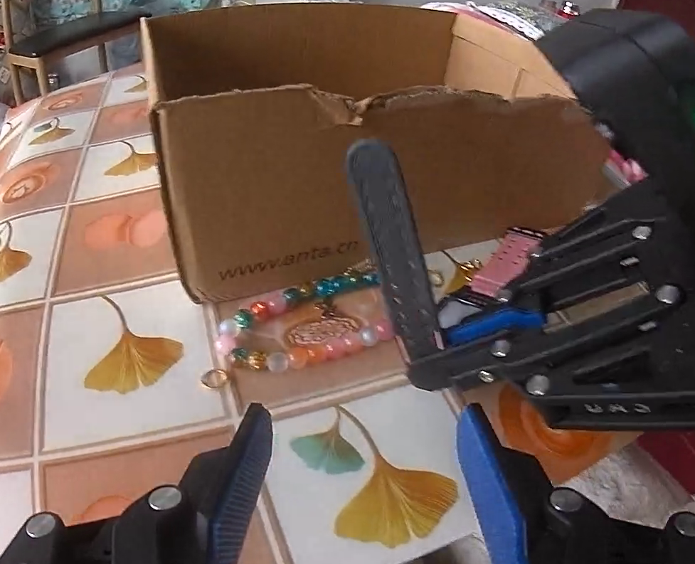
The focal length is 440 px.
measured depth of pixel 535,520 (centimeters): 6.8
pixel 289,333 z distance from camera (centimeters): 21.2
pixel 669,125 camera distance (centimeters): 6.7
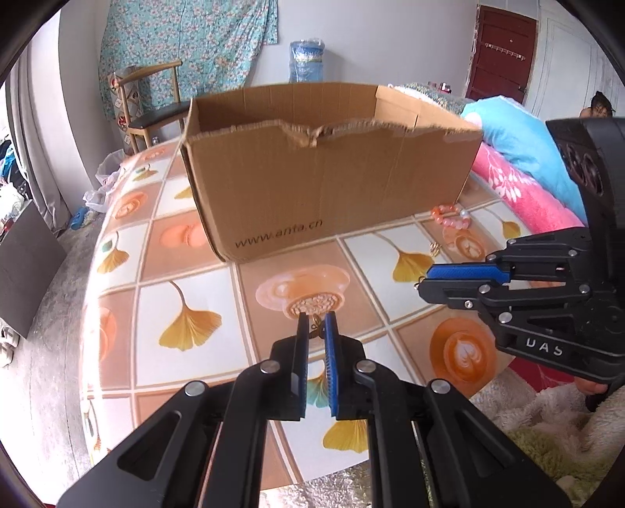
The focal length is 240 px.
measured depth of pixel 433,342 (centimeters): 15.2
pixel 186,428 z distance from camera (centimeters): 4.7
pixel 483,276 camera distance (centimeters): 12.0
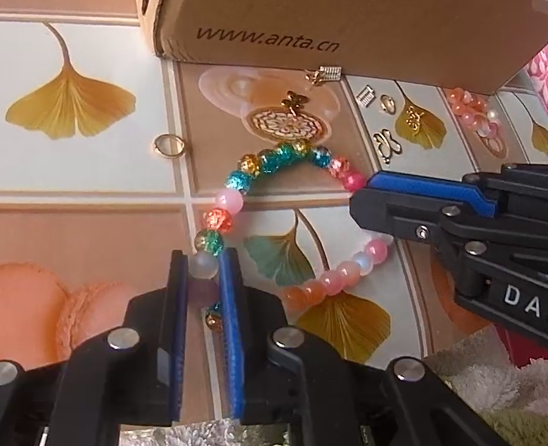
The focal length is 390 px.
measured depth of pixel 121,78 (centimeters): 14.5
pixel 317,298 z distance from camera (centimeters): 14.5
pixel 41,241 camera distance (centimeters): 10.9
